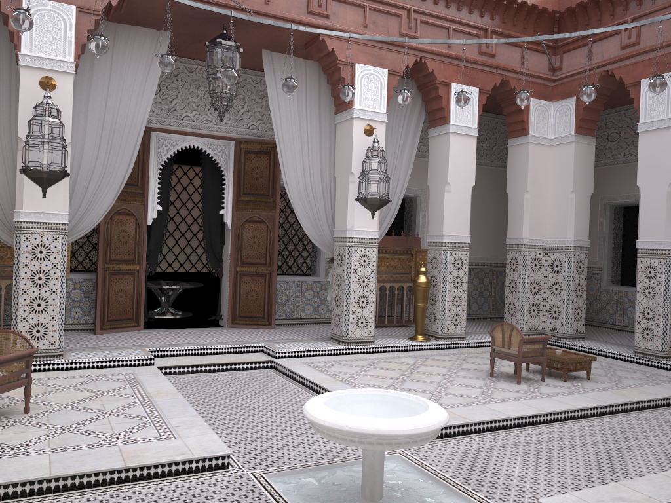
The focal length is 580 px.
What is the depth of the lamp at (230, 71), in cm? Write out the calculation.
Edges: (232, 10), (231, 85)
Actual size ~ 36.9 cm
Apparent size = sqrt((232 - 231)**2 + (85 - 10)**2) = 75 px
Distance from the camera = focal length * actual size / apparent size = 580 * 36.9 / 75 = 285.4 cm
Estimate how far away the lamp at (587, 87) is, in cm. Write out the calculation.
Edges: (591, 34), (579, 98)
Actual size ~ 32.5 cm
Apparent size = sqrt((591 - 579)**2 + (98 - 34)**2) = 65 px
Distance from the camera = focal length * actual size / apparent size = 580 * 32.5 / 65 = 290.0 cm
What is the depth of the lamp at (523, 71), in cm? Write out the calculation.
Edges: (526, 43), (516, 103)
Actual size ~ 31.5 cm
Apparent size = sqrt((526 - 516)**2 + (103 - 43)**2) = 61 px
Distance from the camera = focal length * actual size / apparent size = 580 * 31.5 / 61 = 299.5 cm
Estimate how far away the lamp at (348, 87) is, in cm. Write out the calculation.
Edges: (348, 35), (354, 95)
Actual size ~ 32.3 cm
Apparent size = sqrt((354 - 348)**2 + (95 - 35)**2) = 60 px
Distance from the camera = focal length * actual size / apparent size = 580 * 32.3 / 60 = 312.2 cm
